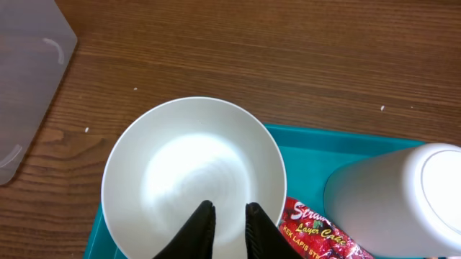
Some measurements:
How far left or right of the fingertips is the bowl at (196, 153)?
Left: 2.9 cm
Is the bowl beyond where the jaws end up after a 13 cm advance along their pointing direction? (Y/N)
N
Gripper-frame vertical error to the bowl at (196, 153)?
Down: 3.5 cm
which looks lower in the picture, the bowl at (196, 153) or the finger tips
The finger tips
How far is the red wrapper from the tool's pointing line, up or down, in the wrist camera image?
Down: 7.4 cm
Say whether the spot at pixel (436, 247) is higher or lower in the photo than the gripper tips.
Lower
